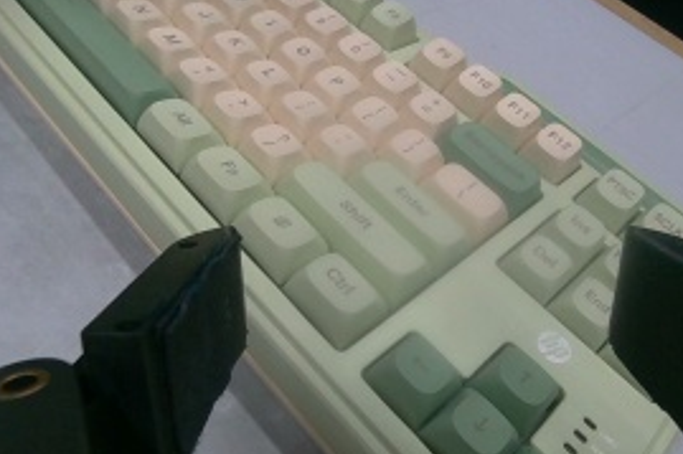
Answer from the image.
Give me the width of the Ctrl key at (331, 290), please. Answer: 2.2 cm.
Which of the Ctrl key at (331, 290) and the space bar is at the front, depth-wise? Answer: The Ctrl key.
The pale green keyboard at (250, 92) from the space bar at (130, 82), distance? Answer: 3.6 cm.
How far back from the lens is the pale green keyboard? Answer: 18.3 cm.
